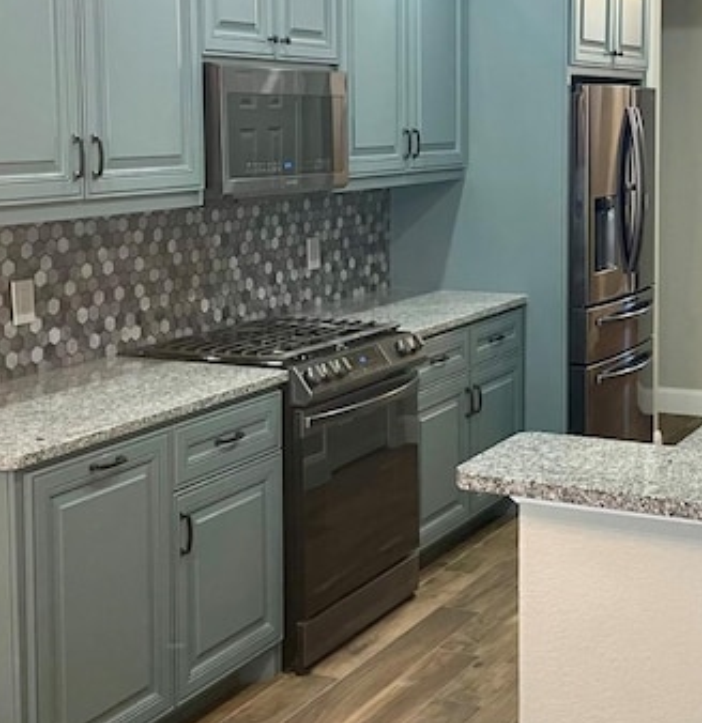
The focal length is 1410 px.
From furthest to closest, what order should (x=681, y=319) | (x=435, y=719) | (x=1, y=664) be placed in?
1. (x=681, y=319)
2. (x=435, y=719)
3. (x=1, y=664)

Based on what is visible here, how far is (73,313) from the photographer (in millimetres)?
4025

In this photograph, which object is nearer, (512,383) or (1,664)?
(1,664)

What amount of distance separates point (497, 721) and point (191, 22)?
2071 millimetres

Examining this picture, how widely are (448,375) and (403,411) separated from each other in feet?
1.82

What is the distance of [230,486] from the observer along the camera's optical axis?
3.74 meters

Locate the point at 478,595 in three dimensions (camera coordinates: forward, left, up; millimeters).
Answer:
(4764, -430, -787)

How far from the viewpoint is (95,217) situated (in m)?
3.76

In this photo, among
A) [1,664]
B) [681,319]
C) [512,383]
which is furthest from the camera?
[681,319]

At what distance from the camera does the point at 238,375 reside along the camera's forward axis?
3.84 meters

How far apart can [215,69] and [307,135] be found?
0.51 metres

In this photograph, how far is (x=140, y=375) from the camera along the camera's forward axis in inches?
152

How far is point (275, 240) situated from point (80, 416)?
174 cm

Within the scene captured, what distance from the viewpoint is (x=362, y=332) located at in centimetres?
444

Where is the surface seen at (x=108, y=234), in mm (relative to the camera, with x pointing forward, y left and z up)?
(4143, 702, 371)

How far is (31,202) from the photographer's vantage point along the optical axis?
3.39 meters

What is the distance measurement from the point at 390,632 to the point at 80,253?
1.50 m

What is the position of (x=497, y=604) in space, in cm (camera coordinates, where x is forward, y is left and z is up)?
(467, -49, -80)

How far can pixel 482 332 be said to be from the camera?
5.28m

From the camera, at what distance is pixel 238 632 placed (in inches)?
152

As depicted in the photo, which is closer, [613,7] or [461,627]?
[461,627]

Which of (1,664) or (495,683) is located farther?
(495,683)

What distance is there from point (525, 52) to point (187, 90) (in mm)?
2041
